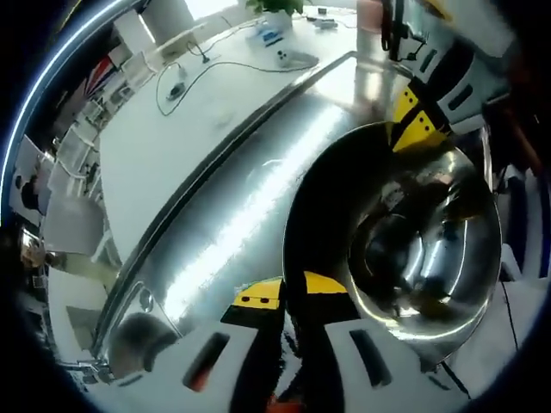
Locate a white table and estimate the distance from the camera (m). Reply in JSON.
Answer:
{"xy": [181, 129], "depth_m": 0.393}

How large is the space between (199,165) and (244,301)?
226 millimetres

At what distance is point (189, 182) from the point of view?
24.1 cm

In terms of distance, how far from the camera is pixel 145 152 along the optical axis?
1.296 ft

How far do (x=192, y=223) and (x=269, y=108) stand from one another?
212 millimetres

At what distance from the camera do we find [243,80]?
17.13 inches

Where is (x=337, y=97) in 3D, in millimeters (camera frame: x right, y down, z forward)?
(97, -174, 274)

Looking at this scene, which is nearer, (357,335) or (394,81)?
(357,335)

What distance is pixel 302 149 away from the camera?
238 mm

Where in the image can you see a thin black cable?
(196, 78)

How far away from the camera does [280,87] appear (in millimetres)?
385

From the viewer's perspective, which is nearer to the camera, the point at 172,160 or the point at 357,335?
the point at 357,335

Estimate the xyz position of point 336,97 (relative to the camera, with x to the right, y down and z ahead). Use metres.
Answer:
(0.096, -0.174, 0.275)

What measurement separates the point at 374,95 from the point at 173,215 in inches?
15.59

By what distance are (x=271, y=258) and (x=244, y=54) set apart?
72.5 cm

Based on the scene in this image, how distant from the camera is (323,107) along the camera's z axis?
268 mm

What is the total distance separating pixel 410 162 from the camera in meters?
0.13

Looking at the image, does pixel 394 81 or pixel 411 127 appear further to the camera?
pixel 394 81

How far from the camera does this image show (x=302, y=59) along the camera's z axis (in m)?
0.40
